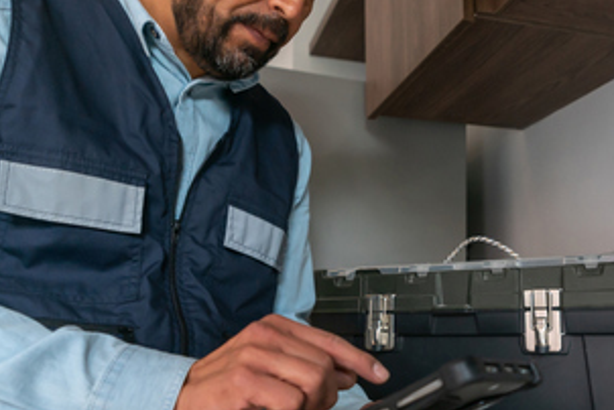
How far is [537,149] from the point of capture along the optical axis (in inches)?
57.5

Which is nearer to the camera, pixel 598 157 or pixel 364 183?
pixel 598 157

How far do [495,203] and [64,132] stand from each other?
1.22 meters

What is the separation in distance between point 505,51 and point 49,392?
877mm

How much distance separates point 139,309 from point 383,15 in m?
0.86

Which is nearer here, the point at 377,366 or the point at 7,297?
the point at 377,366

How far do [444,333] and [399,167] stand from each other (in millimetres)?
606

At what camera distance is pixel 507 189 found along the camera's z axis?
1608 millimetres

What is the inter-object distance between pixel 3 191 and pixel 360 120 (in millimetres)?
921

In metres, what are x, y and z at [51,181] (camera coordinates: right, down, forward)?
(-0.28, -0.02, 0.77)

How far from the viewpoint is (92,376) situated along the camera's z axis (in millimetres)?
582

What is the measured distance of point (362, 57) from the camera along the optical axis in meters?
1.87

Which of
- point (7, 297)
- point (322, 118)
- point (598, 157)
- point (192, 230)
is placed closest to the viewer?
point (7, 297)

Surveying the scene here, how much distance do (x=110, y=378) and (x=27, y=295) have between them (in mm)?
217

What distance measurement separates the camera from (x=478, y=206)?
70.1 inches

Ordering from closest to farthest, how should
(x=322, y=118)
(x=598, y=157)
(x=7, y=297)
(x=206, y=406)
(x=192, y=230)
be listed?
1. (x=206, y=406)
2. (x=7, y=297)
3. (x=192, y=230)
4. (x=598, y=157)
5. (x=322, y=118)

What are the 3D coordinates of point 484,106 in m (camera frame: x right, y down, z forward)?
(0.42, -0.23, 1.37)

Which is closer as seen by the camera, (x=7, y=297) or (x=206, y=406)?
(x=206, y=406)

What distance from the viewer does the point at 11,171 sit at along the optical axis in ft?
2.48

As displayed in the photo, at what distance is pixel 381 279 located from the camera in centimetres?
112

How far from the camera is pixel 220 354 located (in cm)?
59

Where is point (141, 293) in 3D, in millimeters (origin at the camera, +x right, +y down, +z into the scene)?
(-194, 110, 790)

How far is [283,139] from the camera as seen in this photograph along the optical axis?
3.54ft
